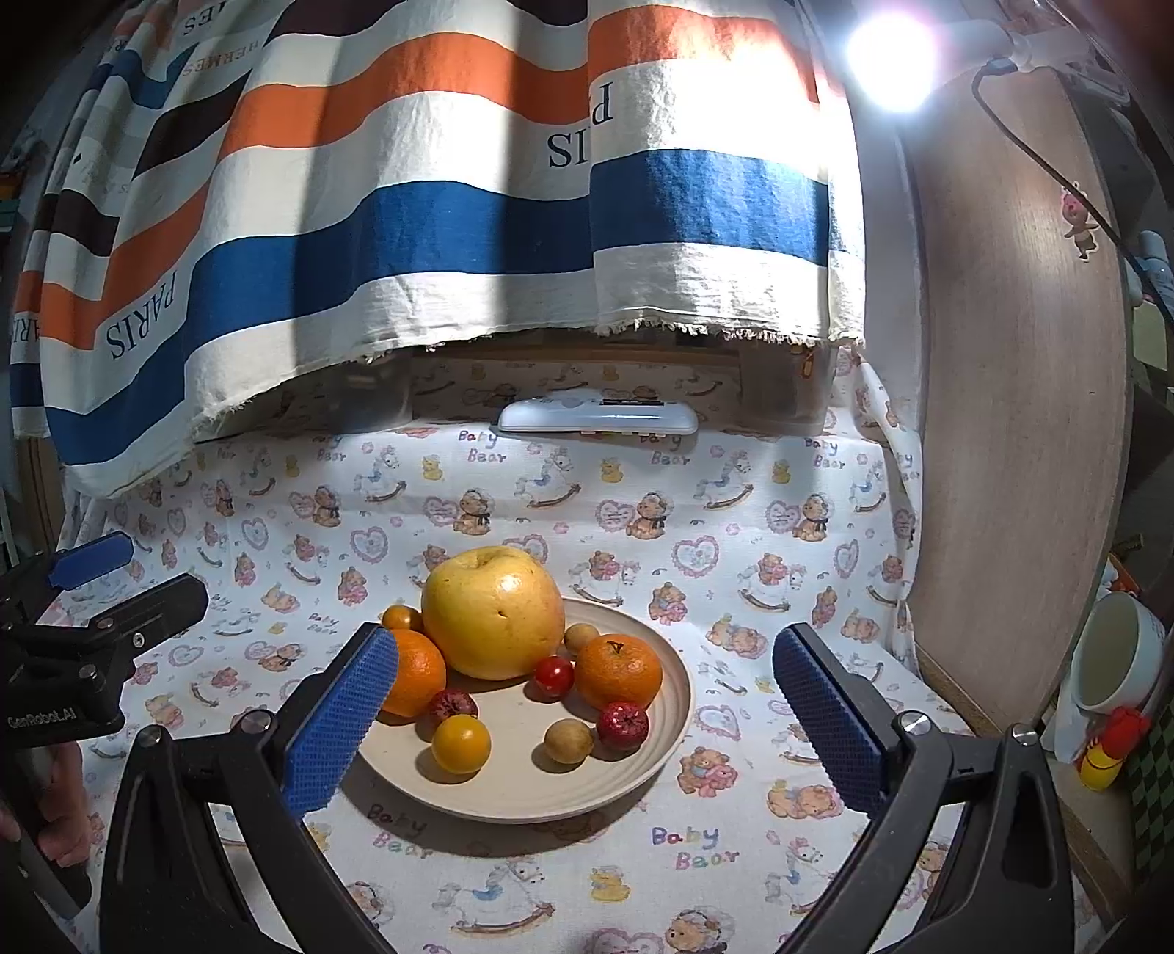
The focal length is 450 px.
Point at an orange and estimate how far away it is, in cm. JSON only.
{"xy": [617, 667], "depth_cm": 22.9}
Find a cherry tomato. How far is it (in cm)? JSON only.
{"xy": [552, 674], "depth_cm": 24.2}
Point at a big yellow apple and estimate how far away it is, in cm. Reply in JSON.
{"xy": [491, 607], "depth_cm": 23.6}
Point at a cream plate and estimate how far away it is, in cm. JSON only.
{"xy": [519, 787], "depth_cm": 18.1}
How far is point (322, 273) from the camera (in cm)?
25.7
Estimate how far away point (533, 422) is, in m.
0.31
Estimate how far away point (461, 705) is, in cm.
21.0
